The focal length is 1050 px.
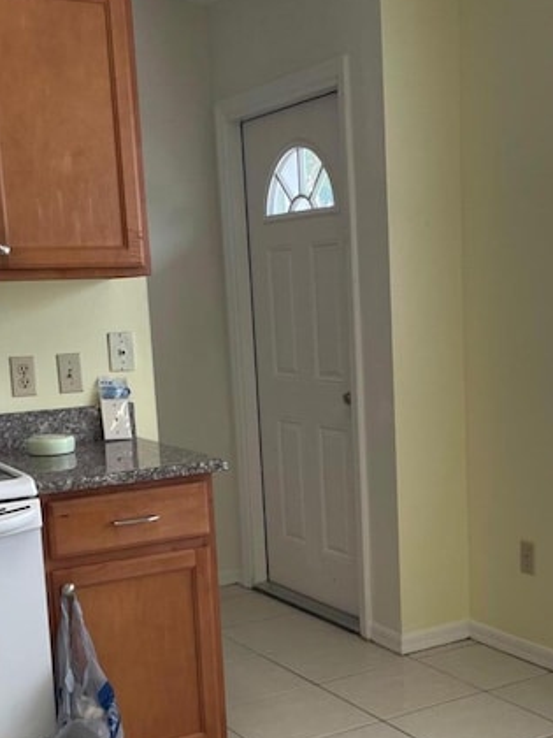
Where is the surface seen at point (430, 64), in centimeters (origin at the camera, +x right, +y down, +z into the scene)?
(53, -103, 363)

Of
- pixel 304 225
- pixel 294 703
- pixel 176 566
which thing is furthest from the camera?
pixel 304 225

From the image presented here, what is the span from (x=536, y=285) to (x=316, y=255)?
3.19ft

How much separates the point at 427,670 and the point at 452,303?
128cm

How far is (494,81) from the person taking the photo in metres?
3.53

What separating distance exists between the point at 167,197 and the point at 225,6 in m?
0.79

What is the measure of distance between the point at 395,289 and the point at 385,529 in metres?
0.86

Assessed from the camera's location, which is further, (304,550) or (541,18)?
(304,550)

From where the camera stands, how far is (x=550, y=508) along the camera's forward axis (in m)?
3.39

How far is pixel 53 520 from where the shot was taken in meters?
2.47

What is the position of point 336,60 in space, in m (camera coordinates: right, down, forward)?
(0.21, -1.06, 3.73)

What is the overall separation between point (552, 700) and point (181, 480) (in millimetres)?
1429

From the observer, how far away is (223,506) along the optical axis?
182 inches

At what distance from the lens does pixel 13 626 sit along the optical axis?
236cm

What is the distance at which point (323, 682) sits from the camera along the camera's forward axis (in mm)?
3414

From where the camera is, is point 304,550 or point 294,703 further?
point 304,550

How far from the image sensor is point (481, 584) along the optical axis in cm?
373

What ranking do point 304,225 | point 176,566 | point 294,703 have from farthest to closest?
point 304,225
point 294,703
point 176,566

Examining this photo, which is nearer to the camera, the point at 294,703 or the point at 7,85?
the point at 7,85

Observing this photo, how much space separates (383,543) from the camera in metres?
3.72

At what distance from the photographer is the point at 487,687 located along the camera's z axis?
10.7 feet

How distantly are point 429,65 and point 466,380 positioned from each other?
1079 millimetres

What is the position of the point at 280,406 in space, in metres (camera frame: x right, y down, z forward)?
(0.02, 0.16, 4.40)
